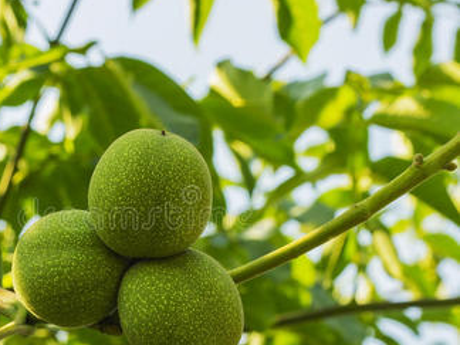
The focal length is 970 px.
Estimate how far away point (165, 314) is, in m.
0.327
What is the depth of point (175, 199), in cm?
33.5
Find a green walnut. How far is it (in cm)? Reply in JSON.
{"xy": [149, 195], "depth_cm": 33.5}
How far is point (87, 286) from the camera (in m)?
0.339
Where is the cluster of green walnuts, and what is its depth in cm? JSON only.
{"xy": [138, 257], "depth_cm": 34.7}
